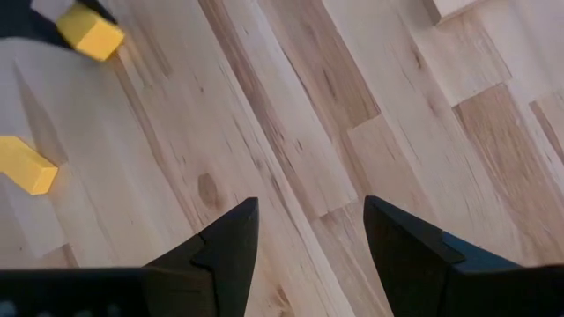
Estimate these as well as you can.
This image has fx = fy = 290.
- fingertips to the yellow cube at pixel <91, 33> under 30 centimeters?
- yep
